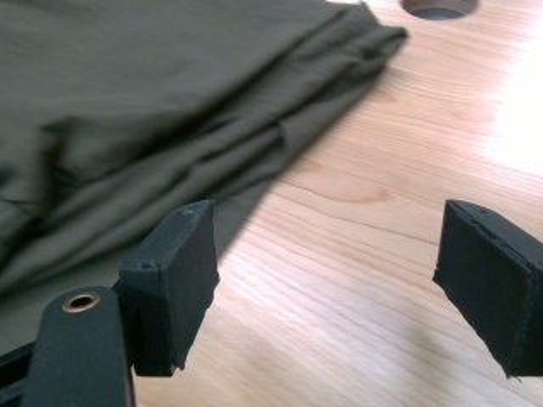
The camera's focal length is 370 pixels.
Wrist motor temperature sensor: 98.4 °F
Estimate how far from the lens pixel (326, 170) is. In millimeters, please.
168
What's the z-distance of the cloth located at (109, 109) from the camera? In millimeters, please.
158
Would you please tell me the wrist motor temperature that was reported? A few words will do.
98.4 °F
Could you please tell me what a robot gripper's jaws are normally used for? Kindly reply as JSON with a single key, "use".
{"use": "grasping and holding objects"}
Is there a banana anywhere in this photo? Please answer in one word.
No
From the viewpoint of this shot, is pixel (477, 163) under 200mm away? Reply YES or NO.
YES.
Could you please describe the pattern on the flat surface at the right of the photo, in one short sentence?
It has a light wood-grain pattern with wavy lines.
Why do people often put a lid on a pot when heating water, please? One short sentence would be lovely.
A lid keeps the heat in, so the water boils sooner.
